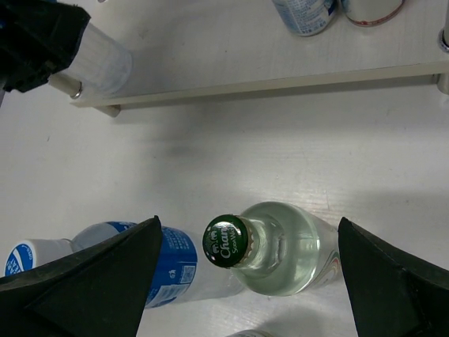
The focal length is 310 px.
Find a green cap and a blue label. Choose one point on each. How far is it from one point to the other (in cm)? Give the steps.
Green cap: at (225, 241), depth: about 15.7 cm
Blue label: at (20, 261), depth: about 16.2 cm
Gap in the image plane: about 11.0 cm
Depth gap = 16.2 - 15.7 = 0.5 cm
Straight-line distance = sqrt(gap in the image plane^2 + depth gap^2) = sqrt(11.0^2 + 0.5^2) = 11.0 cm
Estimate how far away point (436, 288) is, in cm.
6.8
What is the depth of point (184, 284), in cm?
23.7
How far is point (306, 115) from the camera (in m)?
0.342
